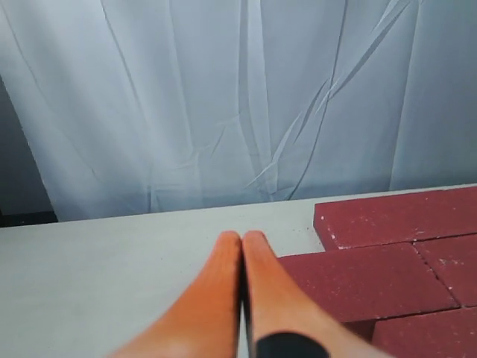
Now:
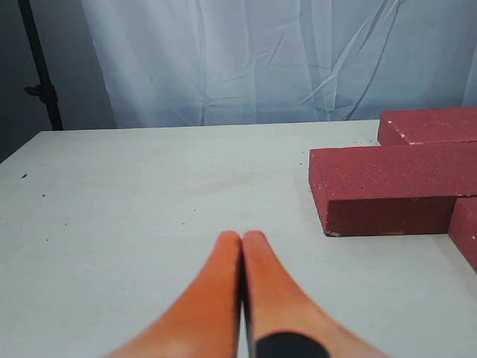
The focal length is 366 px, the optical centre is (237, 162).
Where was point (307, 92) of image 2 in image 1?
[249, 177]
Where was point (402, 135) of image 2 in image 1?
[333, 236]
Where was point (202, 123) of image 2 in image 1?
[149, 210]
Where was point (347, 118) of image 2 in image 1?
[289, 197]
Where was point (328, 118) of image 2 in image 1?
[271, 199]
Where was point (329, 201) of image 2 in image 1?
hidden
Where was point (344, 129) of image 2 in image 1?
[285, 215]
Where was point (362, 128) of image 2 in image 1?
[301, 213]
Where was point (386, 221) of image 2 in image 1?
hidden
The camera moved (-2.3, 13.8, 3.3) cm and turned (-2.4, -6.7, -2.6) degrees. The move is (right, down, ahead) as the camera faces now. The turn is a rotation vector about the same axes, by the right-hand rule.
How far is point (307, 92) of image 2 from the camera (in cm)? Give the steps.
Same point in image 1: (249, 177)
Lens distortion: small
With the camera's turn undone = (249, 177) rotated by (2.4, 6.7, 2.6) degrees = (292, 163)
Parallax in y = 163 - 92 = 71 px
Pixels from centre = 163 - 162 = 1 px
Depth = (focal length · move down - pixels from centre · move ahead) / parallax = (366 · 13.8 - 1 · 3.3) / 71 = (5050.8 - 3.3) / 71 = 5047.5 / 71 = 71.1 cm
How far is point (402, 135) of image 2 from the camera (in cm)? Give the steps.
Same point in image 1: (333, 236)
Lens distortion: small
With the camera's turn undone = (333, 236) rotated by (2.4, 6.7, 2.6) degrees = (376, 228)
Parallax in y = 228 - 135 = 93 px
Pixels from centre = 228 - 162 = 66 px
Depth = (focal length · move down - pixels from centre · move ahead) / parallax = (366 · 13.8 - 66 · 3.3) / 93 = (5050.8 - 217.8) / 93 = 4833 / 93 = 52.0 cm
